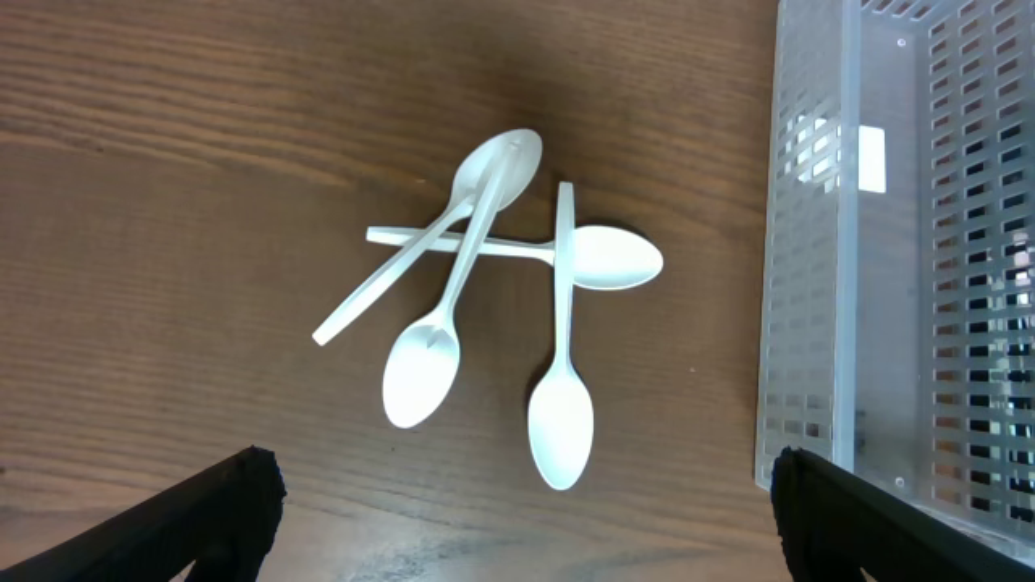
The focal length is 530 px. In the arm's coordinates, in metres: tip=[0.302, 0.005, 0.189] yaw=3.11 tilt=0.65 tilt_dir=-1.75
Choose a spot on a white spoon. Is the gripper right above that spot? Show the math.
White spoon: at (558, 404)
Where the gripper would land: (475, 419)
Offset right in the image ≈ 0.044 m
Offset up in the image ≈ 0.008 m
Image right, in the arm's axes = (cos(yaw), sin(yaw)) = (cos(3.11), sin(3.11)) = (-1.000, 0.032)
Image up, in the arm's axes = (-sin(yaw), cos(yaw)) = (-0.032, -1.000)
Move = offset right · image right + offset up · image up = 0.044 · (-1.000, 0.032) + 0.008 · (-0.032, -1.000) = (-0.044, -0.007) m
Target = tip + move = (0.302, 0.005) + (-0.044, -0.007) = (0.258, -0.002) m
Distance to move = √((-0.044)² + (-0.007)²) = 0.045 m
Lined up (within 0.02 m)? 0.045 ≥ 0.02, so no
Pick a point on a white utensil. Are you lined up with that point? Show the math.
White utensil: at (469, 183)
Where the gripper would land: (475, 419)
Offset right in the image ≈ -0.007 m
Offset up in the image ≈ 0.132 m
Image right, in the arm's axes = (cos(yaw), sin(yaw)) = (cos(3.11), sin(3.11)) = (-1.000, 0.032)
Image up, in the arm's axes = (-sin(yaw), cos(yaw)) = (-0.032, -1.000)
Move = offset right · image right + offset up · image up = -0.007 · (-1.000, 0.032) + 0.132 · (-0.032, -1.000) = (0.003, -0.132) m
Target = tip + move = (0.302, 0.005) + (0.003, -0.132) = (0.305, -0.127) m
Distance to move = √(0.003² + (-0.132)²) = 0.132 m
Lined up (within 0.02 m)? 0.132 ≥ 0.02, so no
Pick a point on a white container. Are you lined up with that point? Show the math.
White container: at (896, 372)
Where the gripper would land: (475, 419)
Offset right in the image ≈ 0.255 m
Offset up in the image ≈ 0.028 m
Image right, in the arm's axes = (cos(yaw), sin(yaw)) = (cos(3.11), sin(3.11)) = (-1.000, 0.032)
Image up, in the arm's axes = (-sin(yaw), cos(yaw)) = (-0.032, -1.000)
Move = offset right · image right + offset up · image up = 0.255 · (-1.000, 0.032) + 0.028 · (-0.032, -1.000) = (-0.256, -0.020) m
Target = tip + move = (0.302, 0.005) + (-0.256, -0.020) = (0.046, -0.015) m
Distance to move = √((-0.256)² + (-0.020)²) = 0.257 m
Lined up (within 0.02 m)? 0.257 ≥ 0.02, so no
